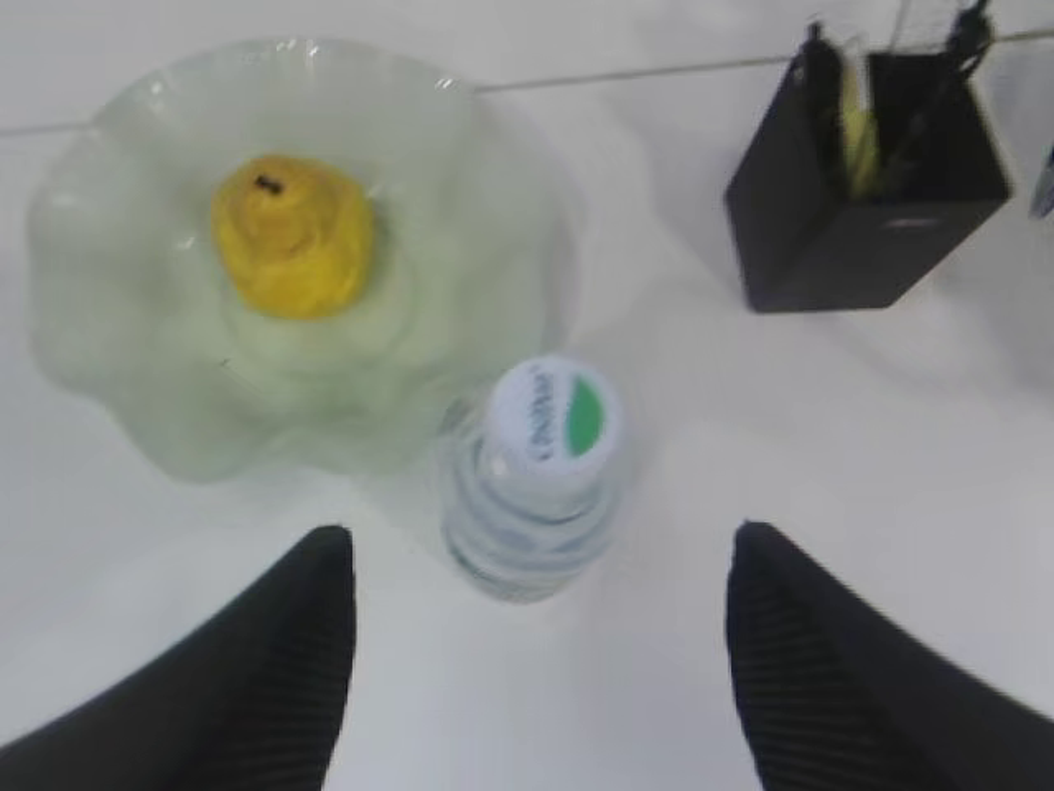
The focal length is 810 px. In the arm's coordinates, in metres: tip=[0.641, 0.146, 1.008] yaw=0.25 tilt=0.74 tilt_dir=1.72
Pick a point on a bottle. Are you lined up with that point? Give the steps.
Bottle: at (529, 452)
Going straight down, the gripper lands at: (480, 649)
Error right in the image ≈ 0.003 m
Error up in the image ≈ 0.036 m
Image right, in the arm's axes = (cos(yaw), sin(yaw)) = (cos(0.25), sin(0.25)) = (0.969, 0.247)
Image up, in the arm's axes = (-sin(yaw), cos(yaw)) = (-0.247, 0.969)
Move = error right × image right + error up × image up = 0.003 × (0.969, 0.247) + 0.036 × (-0.247, 0.969) = (-0.006, 0.036) m
Goal = tip + move = (0.641, 0.146) + (-0.006, 0.036) = (0.635, 0.182) m
Distance to move = √((-0.006)² + 0.036²) = 0.036 m
Lined up (within 0.02 m)? 0.036 ≥ 0.02, so no
